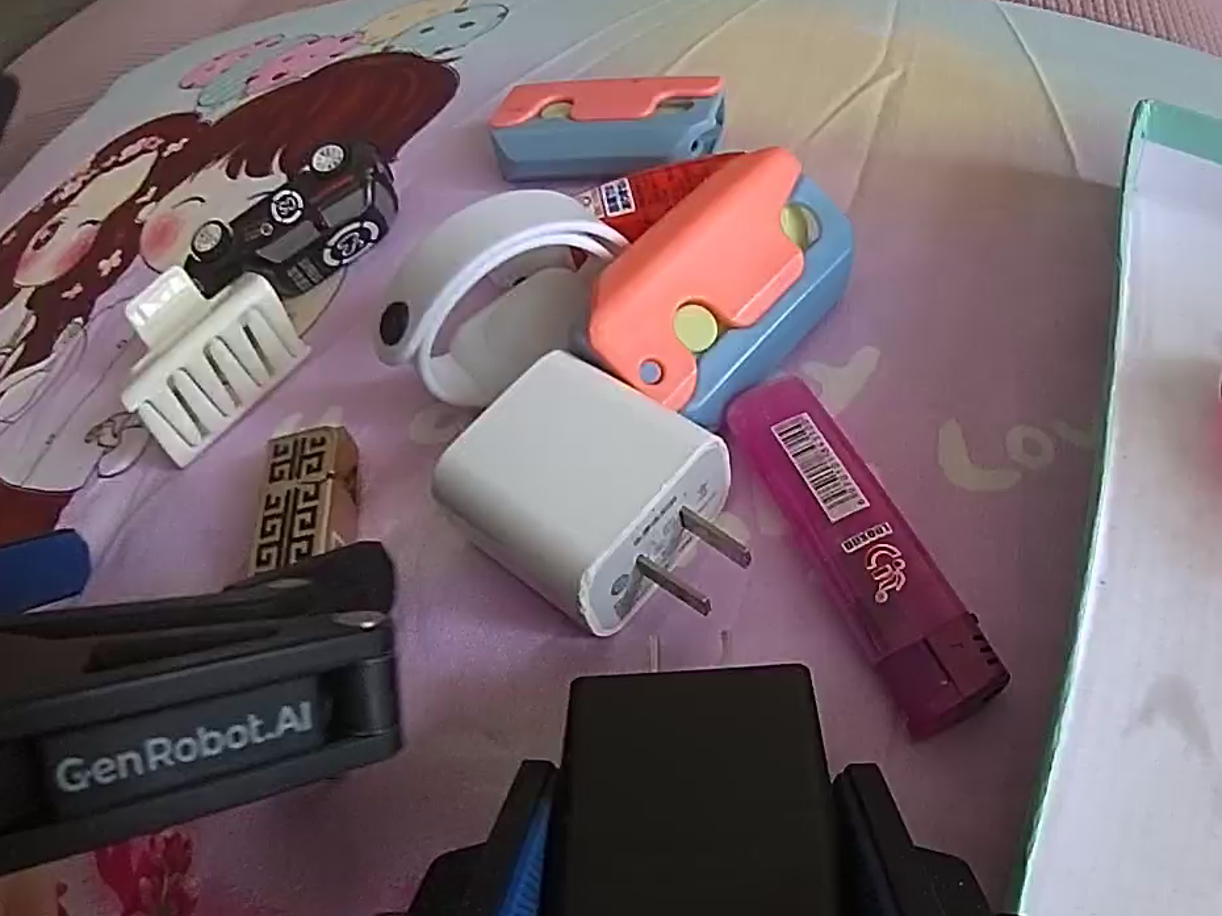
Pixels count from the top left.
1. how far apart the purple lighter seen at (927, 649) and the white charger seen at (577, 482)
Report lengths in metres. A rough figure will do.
0.07 metres
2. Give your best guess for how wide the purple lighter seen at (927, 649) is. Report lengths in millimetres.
19 millimetres
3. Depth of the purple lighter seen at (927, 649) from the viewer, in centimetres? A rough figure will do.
13 centimetres
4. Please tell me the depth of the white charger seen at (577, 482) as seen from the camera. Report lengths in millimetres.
144 millimetres
